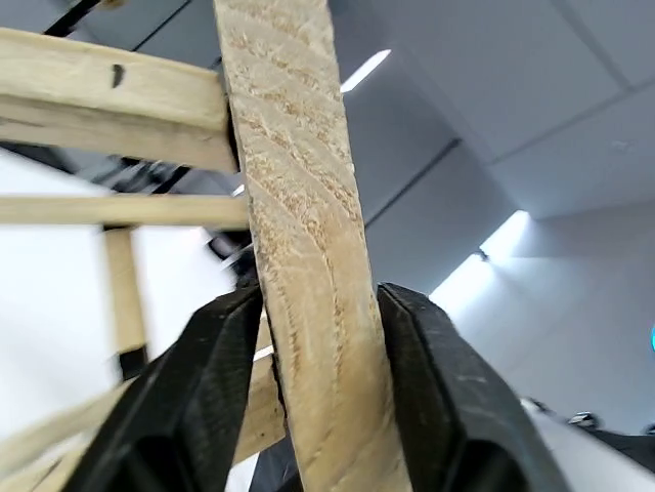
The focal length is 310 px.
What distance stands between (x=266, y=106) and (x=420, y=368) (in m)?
0.079

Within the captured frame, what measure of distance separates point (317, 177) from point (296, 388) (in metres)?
0.056

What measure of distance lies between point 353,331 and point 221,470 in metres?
0.042

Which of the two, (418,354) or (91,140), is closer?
(418,354)

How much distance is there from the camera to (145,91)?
8.8 cm

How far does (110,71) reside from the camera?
0.084 meters

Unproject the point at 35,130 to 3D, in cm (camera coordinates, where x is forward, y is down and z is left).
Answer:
(8.6, -3.9, 8.2)

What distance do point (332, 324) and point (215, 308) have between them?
3.0 cm

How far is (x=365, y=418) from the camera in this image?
0.077 meters

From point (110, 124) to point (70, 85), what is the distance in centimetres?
1.2

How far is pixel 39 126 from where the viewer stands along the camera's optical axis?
0.278 ft

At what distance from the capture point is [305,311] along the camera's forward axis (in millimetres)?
79

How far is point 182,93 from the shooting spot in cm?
9.3

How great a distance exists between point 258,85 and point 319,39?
2.6 cm

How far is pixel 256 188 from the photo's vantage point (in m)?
0.083

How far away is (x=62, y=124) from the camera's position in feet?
0.279

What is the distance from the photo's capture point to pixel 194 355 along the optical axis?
0.063m

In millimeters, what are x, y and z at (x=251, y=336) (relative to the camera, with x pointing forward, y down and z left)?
(84, 19, 21)

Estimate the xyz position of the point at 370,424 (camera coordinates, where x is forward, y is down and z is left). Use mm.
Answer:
(77, 39, -11)

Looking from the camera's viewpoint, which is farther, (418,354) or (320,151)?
(320,151)
